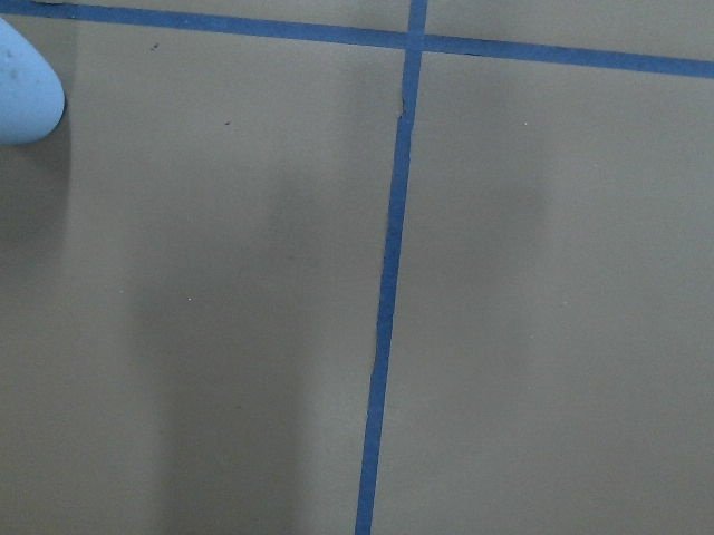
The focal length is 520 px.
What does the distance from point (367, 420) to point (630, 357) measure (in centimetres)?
16.9

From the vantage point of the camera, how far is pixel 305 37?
318 millimetres

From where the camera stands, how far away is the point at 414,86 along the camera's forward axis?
0.32m

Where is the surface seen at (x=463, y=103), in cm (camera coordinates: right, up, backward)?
(6.5, 10.0, -31.8)

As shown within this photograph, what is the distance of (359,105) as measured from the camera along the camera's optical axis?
319 mm

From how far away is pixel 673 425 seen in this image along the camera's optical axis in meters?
0.32

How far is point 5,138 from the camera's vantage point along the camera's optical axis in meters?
0.29

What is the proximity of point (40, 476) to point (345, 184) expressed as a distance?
272mm

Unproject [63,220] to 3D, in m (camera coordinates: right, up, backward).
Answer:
(-0.186, 0.029, -0.325)

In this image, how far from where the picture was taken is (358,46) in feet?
1.04

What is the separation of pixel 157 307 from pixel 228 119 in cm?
12.6

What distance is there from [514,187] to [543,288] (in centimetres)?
6.5

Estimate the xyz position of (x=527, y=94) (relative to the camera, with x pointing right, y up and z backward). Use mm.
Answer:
(104, 106, -317)

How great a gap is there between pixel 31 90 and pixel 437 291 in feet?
0.85

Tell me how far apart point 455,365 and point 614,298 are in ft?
0.35

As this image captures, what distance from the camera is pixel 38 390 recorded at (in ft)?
1.08

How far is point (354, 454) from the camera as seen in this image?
1.074 ft

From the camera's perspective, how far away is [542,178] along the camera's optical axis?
319 mm
